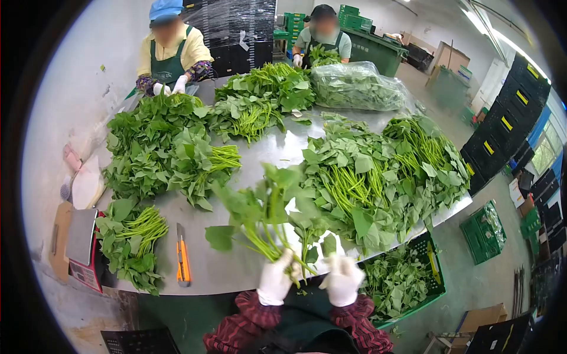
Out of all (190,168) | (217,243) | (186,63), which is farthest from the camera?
(186,63)

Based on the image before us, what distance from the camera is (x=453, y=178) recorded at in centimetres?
46.0

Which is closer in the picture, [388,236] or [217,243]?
[217,243]

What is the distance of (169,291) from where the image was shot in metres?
0.37

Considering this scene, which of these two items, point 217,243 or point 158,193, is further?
point 158,193

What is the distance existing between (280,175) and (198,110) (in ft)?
1.88

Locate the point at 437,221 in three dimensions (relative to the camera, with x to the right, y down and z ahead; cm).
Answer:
(57.2, 14.6, 58.5)

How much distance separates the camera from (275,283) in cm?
31.8

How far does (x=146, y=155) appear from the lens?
488 millimetres

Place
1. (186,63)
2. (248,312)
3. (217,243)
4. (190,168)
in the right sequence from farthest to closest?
(186,63)
(190,168)
(217,243)
(248,312)

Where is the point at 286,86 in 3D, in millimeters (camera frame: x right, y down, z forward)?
(-56, -438, 705)

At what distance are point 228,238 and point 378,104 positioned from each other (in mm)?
997

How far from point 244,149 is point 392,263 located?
2.878 feet

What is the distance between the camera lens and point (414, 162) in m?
0.51

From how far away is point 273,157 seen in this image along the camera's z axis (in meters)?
0.69

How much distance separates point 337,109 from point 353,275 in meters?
0.87

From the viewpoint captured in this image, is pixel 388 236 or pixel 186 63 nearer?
pixel 388 236

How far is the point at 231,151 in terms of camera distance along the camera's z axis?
593 millimetres

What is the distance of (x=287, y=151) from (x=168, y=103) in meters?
0.55

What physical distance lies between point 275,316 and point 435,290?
37.06 inches

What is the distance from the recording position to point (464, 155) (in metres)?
1.09

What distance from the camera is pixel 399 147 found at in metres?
0.55

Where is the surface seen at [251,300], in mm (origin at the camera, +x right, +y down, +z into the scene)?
(-99, 235, 310)
